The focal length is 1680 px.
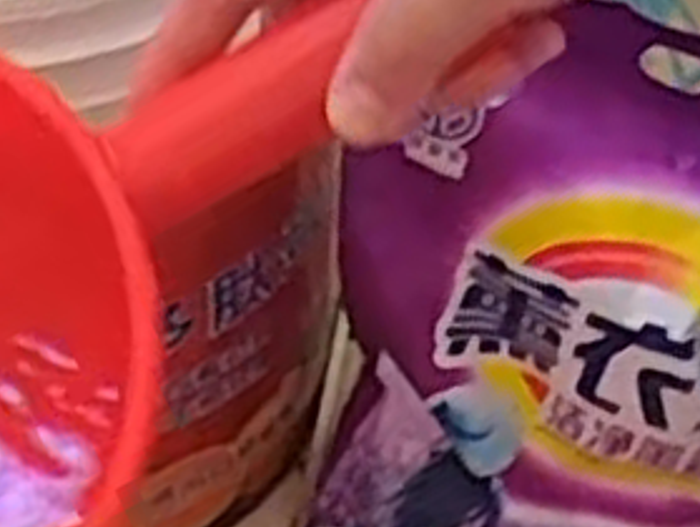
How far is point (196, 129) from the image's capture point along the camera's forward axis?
428 millimetres

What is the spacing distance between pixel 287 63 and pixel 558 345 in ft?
1.10

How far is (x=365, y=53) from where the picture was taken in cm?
39.8

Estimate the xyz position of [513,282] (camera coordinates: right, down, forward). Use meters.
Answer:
(0.071, 0.008, 0.725)

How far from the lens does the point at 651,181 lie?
0.69m

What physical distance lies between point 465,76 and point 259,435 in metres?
0.44

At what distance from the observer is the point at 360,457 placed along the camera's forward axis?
0.81 meters

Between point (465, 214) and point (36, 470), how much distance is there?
13.28 inches

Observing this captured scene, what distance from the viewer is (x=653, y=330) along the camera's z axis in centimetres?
69.0

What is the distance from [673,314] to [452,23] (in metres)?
0.33

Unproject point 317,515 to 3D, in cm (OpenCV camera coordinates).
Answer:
(-1.6, 12.4, 82.9)

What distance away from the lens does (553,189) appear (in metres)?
0.69

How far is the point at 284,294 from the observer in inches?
30.41

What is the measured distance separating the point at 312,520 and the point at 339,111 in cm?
45.1

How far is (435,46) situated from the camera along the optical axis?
39.0 centimetres

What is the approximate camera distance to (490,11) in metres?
0.38

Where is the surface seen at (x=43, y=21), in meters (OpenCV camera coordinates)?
(-0.102, -0.081, 0.566)
